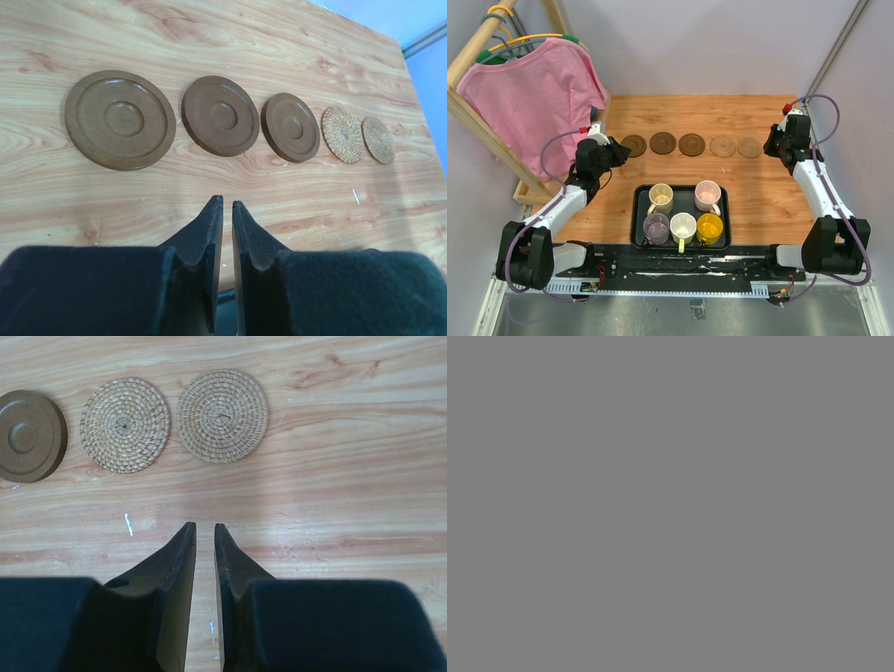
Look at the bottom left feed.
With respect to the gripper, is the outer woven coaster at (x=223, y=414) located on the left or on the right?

right

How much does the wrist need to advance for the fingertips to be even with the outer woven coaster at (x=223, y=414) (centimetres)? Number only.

17.3

